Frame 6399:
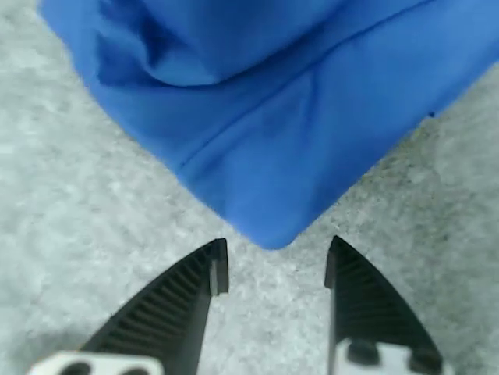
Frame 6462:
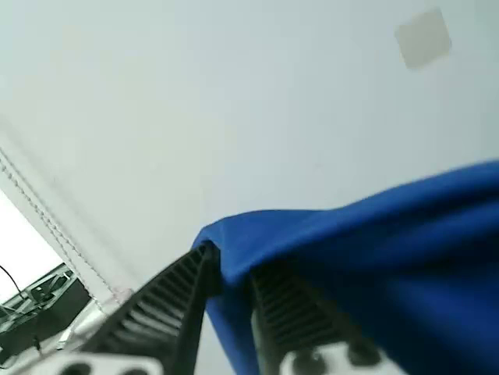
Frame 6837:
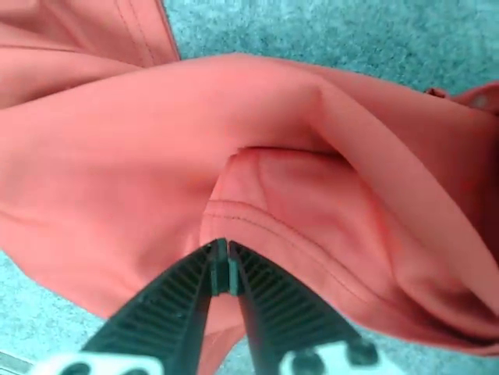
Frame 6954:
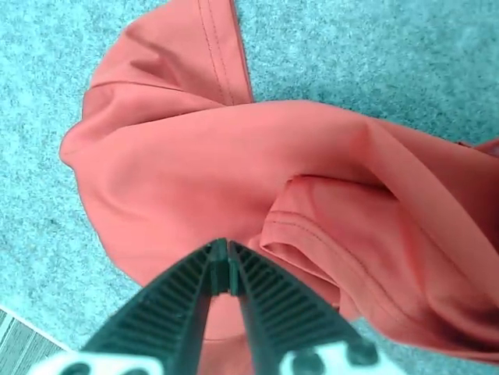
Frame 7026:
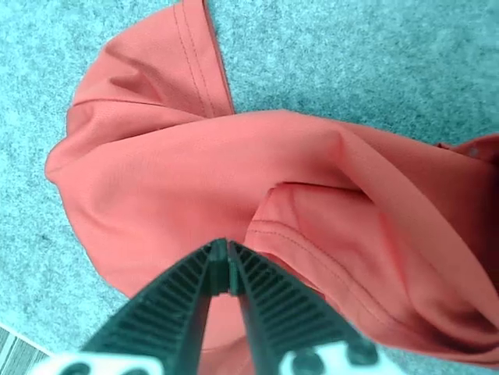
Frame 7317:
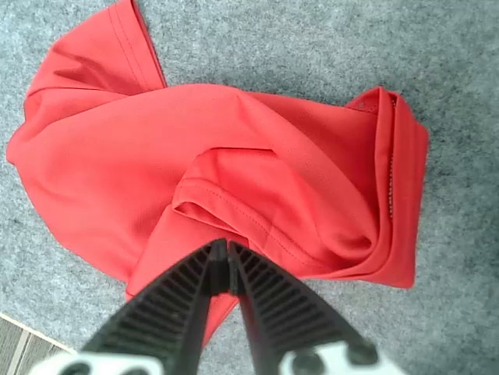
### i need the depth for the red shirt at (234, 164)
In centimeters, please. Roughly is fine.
21 cm.

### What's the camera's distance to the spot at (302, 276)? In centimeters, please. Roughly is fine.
About 20 cm.

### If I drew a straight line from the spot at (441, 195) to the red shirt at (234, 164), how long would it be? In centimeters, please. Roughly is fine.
I get 14 cm.

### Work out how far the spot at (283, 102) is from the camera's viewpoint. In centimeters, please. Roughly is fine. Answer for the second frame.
51 cm or so.

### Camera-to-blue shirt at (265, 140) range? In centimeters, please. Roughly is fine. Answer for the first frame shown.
Around 14 cm.

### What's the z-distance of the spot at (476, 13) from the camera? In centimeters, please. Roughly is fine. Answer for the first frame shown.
Depth: 13 cm.

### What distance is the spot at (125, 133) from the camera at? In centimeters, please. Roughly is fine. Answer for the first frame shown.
15 cm.

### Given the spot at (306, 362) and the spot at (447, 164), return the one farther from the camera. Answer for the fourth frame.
My answer is the spot at (447, 164).

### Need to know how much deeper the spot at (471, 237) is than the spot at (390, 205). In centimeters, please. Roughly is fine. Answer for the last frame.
Looks like 6 cm.

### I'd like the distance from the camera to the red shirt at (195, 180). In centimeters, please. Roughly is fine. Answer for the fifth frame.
Roughly 18 cm from the viewpoint.

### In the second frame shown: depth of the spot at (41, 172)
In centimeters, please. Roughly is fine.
I'd say 51 cm.

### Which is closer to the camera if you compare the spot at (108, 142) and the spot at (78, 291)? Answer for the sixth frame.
It looks like the spot at (108, 142) is nearer.

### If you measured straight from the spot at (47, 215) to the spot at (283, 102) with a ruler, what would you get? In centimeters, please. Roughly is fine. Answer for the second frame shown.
Looks like 39 cm.

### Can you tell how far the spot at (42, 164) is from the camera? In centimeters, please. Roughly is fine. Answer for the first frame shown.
About 15 cm.

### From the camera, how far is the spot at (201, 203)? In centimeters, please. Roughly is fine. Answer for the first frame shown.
About 16 cm from the camera.

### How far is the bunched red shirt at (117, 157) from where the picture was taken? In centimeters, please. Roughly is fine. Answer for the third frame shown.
The bunched red shirt at (117, 157) sits about 14 cm away.

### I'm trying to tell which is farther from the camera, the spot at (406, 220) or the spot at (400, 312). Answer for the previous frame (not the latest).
The spot at (400, 312), by depth.

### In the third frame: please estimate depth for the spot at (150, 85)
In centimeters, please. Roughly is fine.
About 12 cm.

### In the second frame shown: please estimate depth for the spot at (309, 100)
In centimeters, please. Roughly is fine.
52 cm.

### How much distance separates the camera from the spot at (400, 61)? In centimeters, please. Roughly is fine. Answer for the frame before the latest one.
It's 19 cm away.

